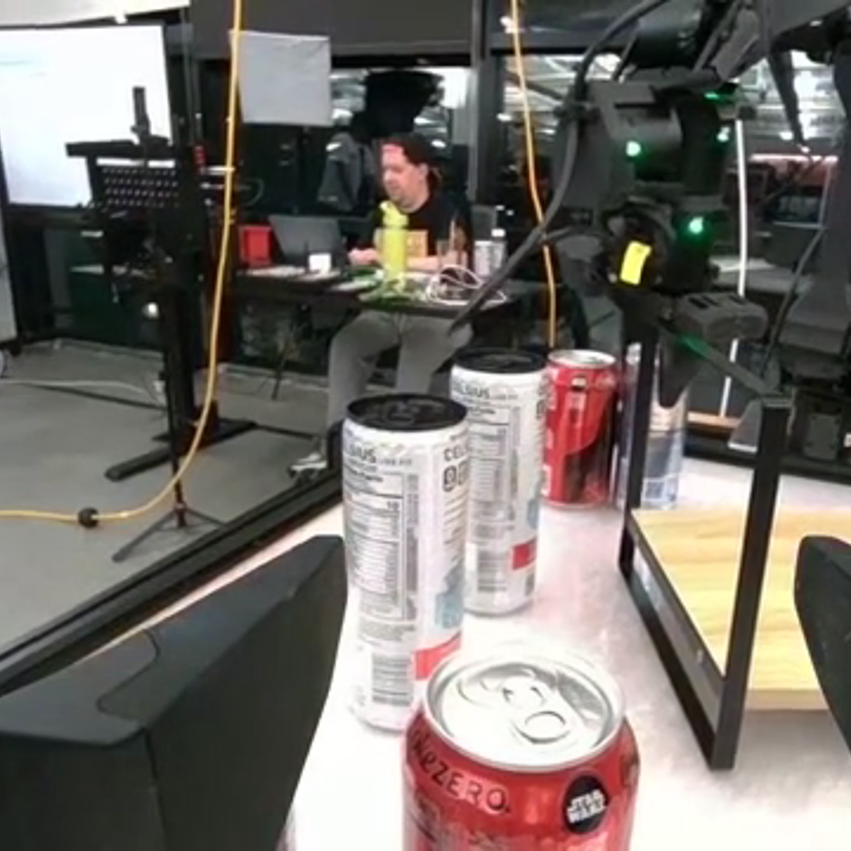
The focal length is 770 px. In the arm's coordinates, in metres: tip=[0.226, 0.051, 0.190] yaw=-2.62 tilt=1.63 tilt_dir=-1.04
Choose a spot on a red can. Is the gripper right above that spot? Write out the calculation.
Red can: at (521, 757)
Spot straight below the gripper: below the image
Offset right in the image ~ 0.003 m
Offset up in the image ~ 0.075 m
Image right, in the arm's axes = (cos(yaw), sin(yaw)) = (cos(-2.62), sin(-2.62)) = (-0.867, -0.498)
Image up, in the arm's axes = (-sin(yaw), cos(yaw)) = (0.498, -0.867)
Move = offset right * image right + offset up * image up = 0.003 * (-0.867, -0.498) + 0.075 * (0.498, -0.867) = (0.035, -0.067) m
New position = tip + move = (0.226, 0.051) + (0.035, -0.067) = (0.261, -0.016) m
Distance to move = sqrt(0.035**2 + (-0.067)**2) = 0.076 m
Lined up (within 0.02 m)? 0.076 >= 0.02, so no
